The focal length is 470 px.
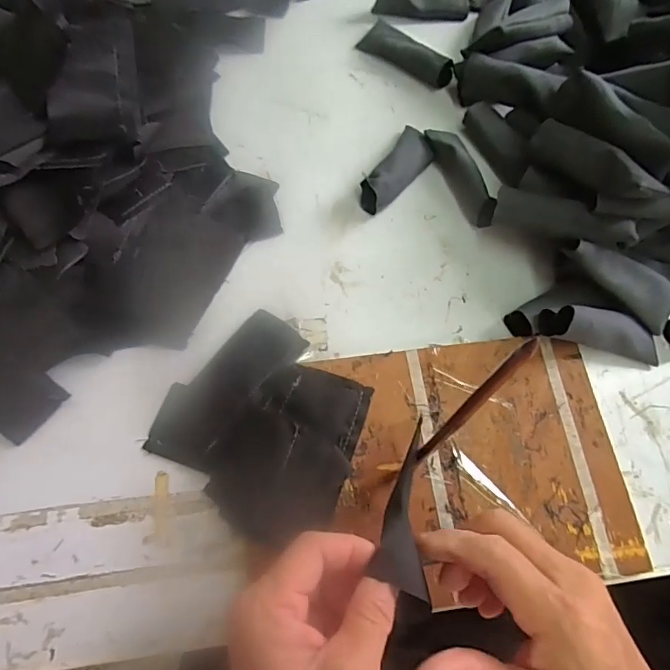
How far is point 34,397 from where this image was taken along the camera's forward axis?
0.346 meters

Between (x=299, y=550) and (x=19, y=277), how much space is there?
10.89 inches

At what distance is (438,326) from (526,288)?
0.087 meters

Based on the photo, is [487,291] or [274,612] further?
[487,291]

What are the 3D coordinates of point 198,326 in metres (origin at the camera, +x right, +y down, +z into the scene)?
(-0.112, -0.007, 0.387)

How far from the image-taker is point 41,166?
1.053ft

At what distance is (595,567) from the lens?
320mm

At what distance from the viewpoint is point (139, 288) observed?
0.371m

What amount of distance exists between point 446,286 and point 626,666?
0.934 feet

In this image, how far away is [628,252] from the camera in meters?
0.390

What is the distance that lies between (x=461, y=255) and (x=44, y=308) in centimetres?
33.7

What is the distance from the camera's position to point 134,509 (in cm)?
33.7

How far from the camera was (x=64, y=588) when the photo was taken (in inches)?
12.44

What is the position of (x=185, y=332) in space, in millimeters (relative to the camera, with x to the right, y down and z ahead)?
(-122, -2, 384)

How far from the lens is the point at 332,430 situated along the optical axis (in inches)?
13.33

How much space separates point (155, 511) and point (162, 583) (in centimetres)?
4.7

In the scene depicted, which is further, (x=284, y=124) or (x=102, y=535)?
(x=284, y=124)

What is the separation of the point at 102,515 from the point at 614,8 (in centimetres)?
62.6

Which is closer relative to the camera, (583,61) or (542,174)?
(542,174)

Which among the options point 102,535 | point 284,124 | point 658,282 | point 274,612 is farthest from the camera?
point 284,124

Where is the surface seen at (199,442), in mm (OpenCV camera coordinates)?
(-100, 79, 348)

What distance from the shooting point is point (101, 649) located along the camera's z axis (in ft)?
1.001

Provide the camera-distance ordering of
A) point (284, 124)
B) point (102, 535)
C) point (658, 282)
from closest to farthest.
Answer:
point (102, 535) < point (658, 282) < point (284, 124)
